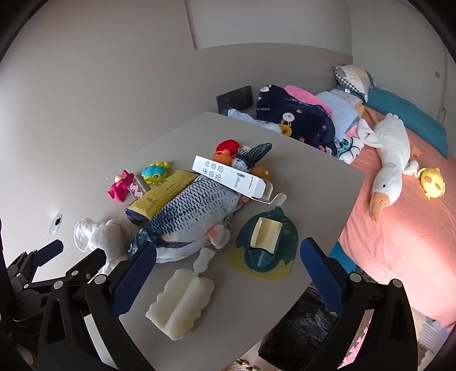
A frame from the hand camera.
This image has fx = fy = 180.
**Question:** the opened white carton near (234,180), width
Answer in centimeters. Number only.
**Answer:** 2.6

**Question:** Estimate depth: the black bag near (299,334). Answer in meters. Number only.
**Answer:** 0.563

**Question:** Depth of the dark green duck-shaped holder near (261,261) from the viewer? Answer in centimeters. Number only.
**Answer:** 18.9

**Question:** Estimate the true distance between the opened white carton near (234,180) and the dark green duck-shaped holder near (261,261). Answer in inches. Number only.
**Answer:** 4.1

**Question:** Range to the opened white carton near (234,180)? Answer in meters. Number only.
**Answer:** 0.223

